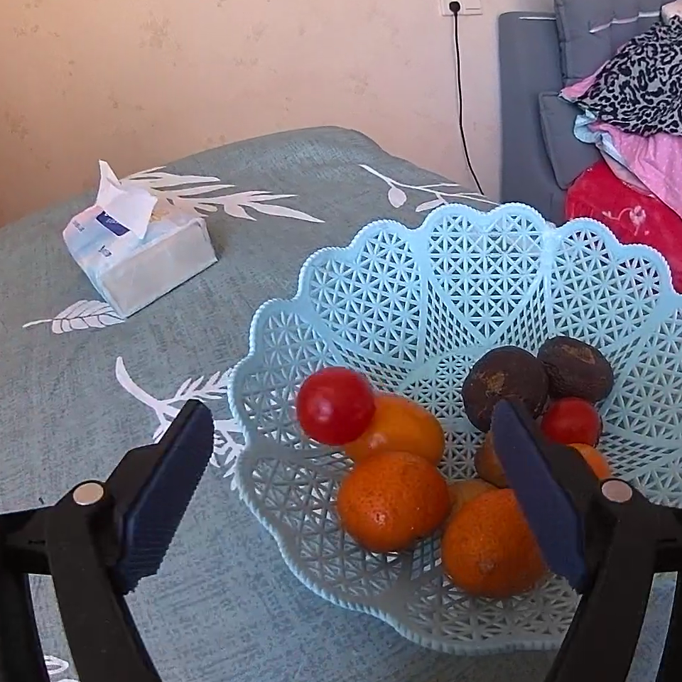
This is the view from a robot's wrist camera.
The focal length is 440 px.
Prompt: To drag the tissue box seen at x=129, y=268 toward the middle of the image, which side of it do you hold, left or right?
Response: right

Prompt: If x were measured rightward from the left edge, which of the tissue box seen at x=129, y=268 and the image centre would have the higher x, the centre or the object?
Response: the centre

